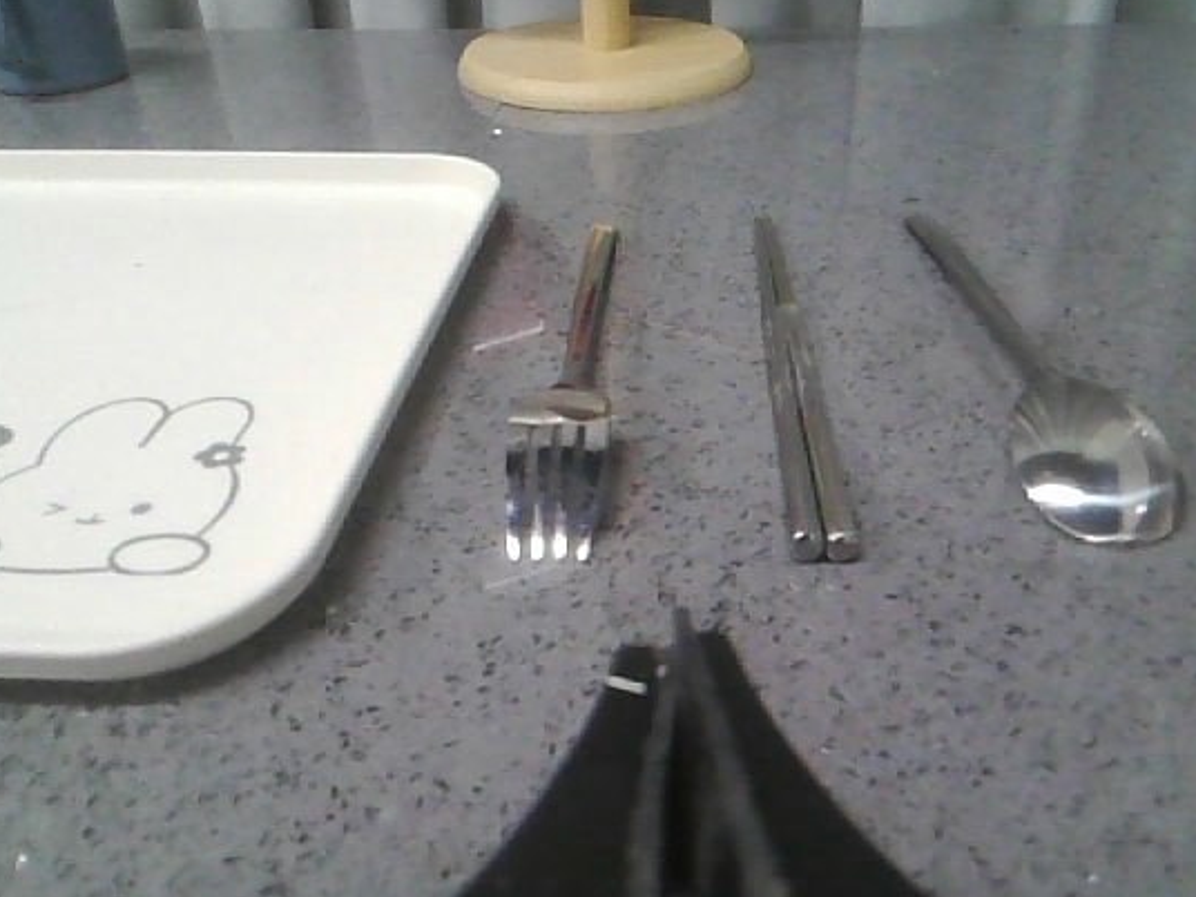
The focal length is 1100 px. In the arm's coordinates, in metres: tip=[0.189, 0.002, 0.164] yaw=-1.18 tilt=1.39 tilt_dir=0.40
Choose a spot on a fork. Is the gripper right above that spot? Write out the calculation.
Fork: pixel (558, 449)
Where the gripper would land: below the picture
Gap right in the picture ≈ -0.028 m
Gap up in the picture ≈ 0.116 m
Picture right, in the arm's axes = (cos(yaw), sin(yaw)) = (cos(-1.18), sin(-1.18)) = (0.381, -0.925)
Picture up, in the arm's axes = (-sin(yaw), cos(yaw)) = (0.925, 0.381)
Move = gap right × picture right + gap up × picture up = -0.028 × (0.381, -0.925) + 0.116 × (0.925, 0.381) = (0.097, 0.070) m
Goal = tip + move = (0.189, 0.002) + (0.097, 0.070) = (0.286, 0.072) m
Length of the move = √(0.097² + 0.070²) = 0.120 m
Lined up (within 0.02 m)? 0.120 ≥ 0.02, so no
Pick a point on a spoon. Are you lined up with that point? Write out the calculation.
Spoon: pixel (1094, 460)
Where the gripper would land: below the picture
Gap right in the picture ≈ 0.093 m
Gap up in the picture ≈ 0.131 m
Picture right, in the arm's axes = (cos(yaw), sin(yaw)) = (cos(-1.18), sin(-1.18)) = (0.381, -0.925)
Picture up, in the arm's axes = (-sin(yaw), cos(yaw)) = (0.925, 0.381)
Move = gap right × picture right + gap up × picture up = 0.093 × (0.381, -0.925) + 0.131 × (0.925, 0.381) = (0.157, -0.036) m
Goal = tip + move = (0.189, 0.002) + (0.157, -0.036) = (0.346, -0.034) m
Length of the move = √(0.157² + (-0.036)²) = 0.161 m
Lined up (within 0.02 m)? 0.161 ≥ 0.02, so no
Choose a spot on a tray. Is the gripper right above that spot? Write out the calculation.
Tray: pixel (190, 333)
Where the gripper would land: below the picture
Gap right in the picture ≈ -0.143 m
Gap up in the picture ≈ 0.205 m
Picture right, in the arm's axes = (cos(yaw), sin(yaw)) = (cos(-1.18), sin(-1.18)) = (0.381, -0.925)
Picture up, in the arm's axes = (-sin(yaw), cos(yaw)) = (0.925, 0.381)
Move = gap right × picture right + gap up × picture up = -0.143 × (0.381, -0.925) + 0.205 × (0.925, 0.381) = (0.135, 0.210) m
Goal = tip + move = (0.189, 0.002) + (0.135, 0.210) = (0.324, 0.212) m
Length of the move = √(0.135² + 0.210²) = 0.250 m
Lined up (within 0.02 m)? 0.250 ≥ 0.02, so no
